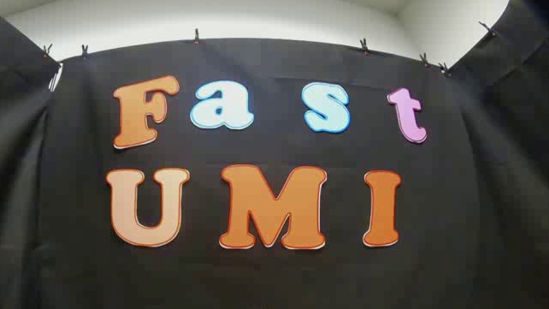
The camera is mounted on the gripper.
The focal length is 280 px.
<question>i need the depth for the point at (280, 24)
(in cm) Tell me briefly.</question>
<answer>In camera coordinates, the point at (280, 24) has a depth of 138.7 centimeters.</answer>
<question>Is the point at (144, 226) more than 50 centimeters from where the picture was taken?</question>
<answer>Yes</answer>
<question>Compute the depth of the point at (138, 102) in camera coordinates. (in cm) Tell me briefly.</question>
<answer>The camera sees the point at (138, 102) at a depth of 98.7 centimeters.</answer>
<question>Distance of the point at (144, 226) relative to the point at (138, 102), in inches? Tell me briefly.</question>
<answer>distance from the point at (138, 102) to the point at (144, 226) is roughly 21.7 inches</answer>
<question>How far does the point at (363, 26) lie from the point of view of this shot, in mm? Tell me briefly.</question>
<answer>The camera is separated from the point at (363, 26) by 1531 millimeters.</answer>
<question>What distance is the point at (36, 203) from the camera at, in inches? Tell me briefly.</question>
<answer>The point at (36, 203) lies at roughly 28.9 inches from the camera.</answer>
